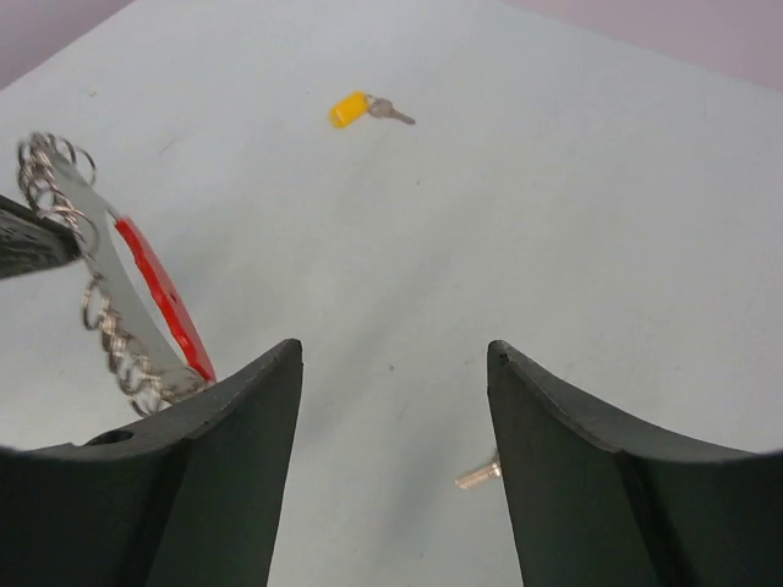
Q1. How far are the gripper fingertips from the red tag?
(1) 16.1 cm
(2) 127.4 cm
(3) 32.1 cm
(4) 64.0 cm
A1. (1)

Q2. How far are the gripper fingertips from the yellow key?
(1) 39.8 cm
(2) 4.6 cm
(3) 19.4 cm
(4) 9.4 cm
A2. (1)

